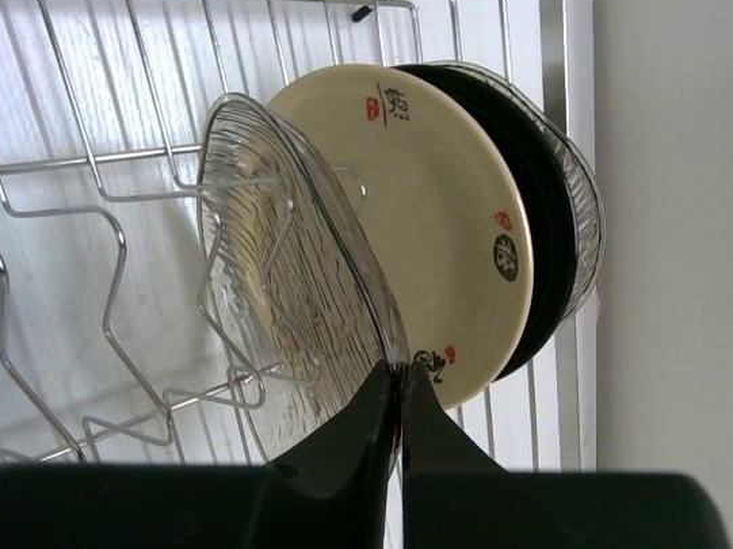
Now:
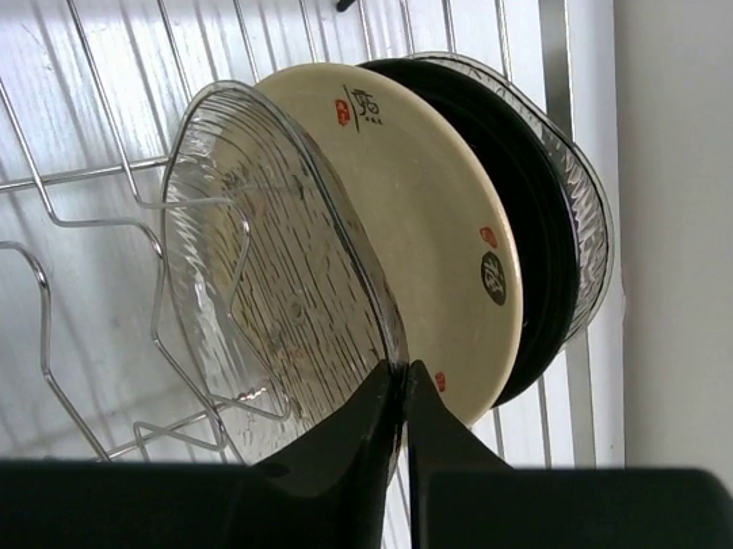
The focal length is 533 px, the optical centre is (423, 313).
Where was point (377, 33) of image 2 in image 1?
[386, 43]
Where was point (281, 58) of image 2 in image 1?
[301, 63]
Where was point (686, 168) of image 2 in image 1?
[658, 180]
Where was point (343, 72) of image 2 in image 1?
[377, 72]
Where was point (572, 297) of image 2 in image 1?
[570, 279]
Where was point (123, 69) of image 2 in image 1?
[163, 63]
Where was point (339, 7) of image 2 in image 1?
[354, 18]
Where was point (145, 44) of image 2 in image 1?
[182, 41]
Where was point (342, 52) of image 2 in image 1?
[355, 58]
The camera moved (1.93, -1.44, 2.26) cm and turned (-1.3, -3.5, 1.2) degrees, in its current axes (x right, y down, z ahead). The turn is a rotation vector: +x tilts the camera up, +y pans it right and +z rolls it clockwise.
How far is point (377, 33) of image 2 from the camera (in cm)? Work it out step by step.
In image 1: (386, 43)
Lens distortion: small
With the camera's turn undone = (386, 43) rotated by (1.3, 3.5, -1.2) degrees = (413, 29)
Parallax in x = 413 - 377 = 36 px
Pixels from centre = 413 - 423 = -10 px
Depth = (focal length * move right - pixels from centre * move ahead) / parallax = (533 * 1.93 - (-10) * 2.26) / 36 = (1028.69 - (-22.6)) / 36 = 1051.29 / 36 = 29.2 cm
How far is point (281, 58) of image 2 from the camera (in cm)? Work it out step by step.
In image 1: (301, 63)
Lens distortion: small
With the camera's turn undone = (301, 63) rotated by (1.3, 3.5, -1.2) degrees = (328, 54)
Parallax in x = 328 - 281 = 47 px
Pixels from centre = 328 - 423 = -95 px
Depth = (focal length * move right - pixels from centre * move ahead) / parallax = (533 * 1.93 - (-95) * 2.26) / 47 = (1028.69 - (-214.7)) / 47 = 1243.39 / 47 = 26.5 cm
